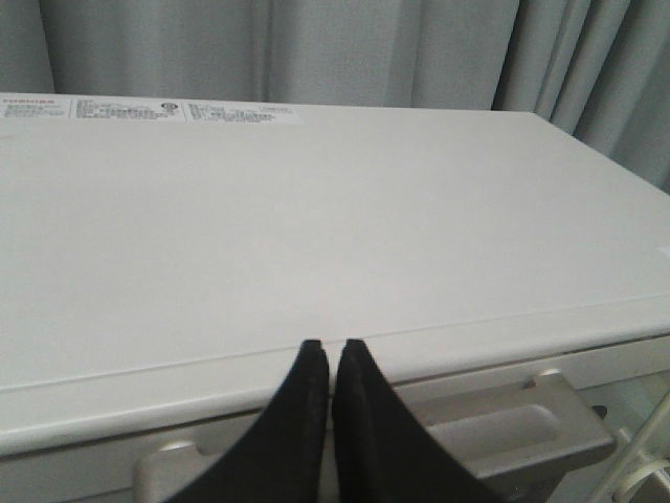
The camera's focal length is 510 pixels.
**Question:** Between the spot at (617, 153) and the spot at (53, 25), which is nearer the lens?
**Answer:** spot at (53, 25)

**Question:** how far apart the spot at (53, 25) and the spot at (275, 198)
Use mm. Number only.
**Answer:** 242

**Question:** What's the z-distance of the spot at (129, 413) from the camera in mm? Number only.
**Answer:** 118

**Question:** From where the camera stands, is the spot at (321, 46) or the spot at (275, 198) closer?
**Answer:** spot at (275, 198)

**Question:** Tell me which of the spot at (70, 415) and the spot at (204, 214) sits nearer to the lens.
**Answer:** spot at (70, 415)

